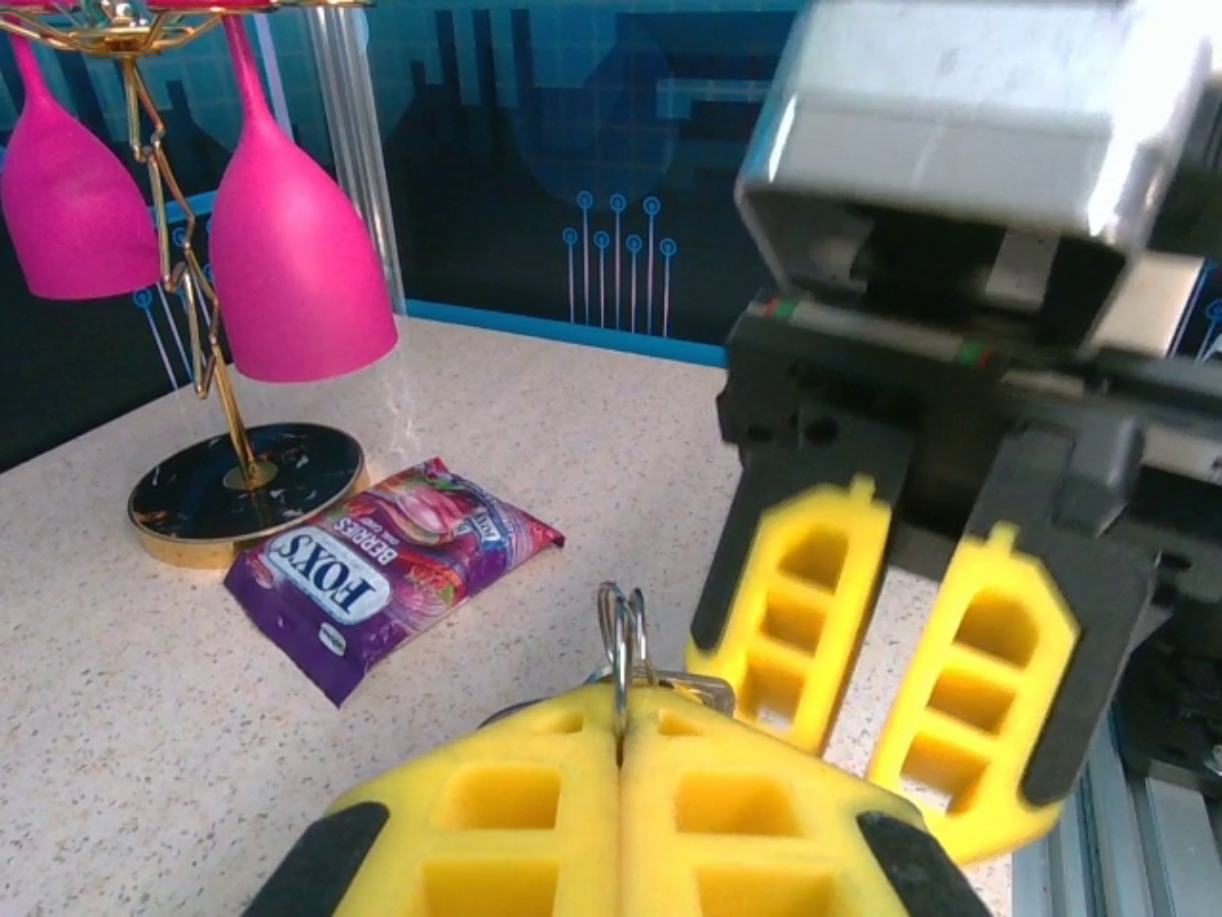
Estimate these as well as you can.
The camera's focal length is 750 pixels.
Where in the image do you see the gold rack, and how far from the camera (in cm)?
column 251, row 493, 50 cm

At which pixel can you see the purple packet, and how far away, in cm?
column 392, row 562, 42 cm

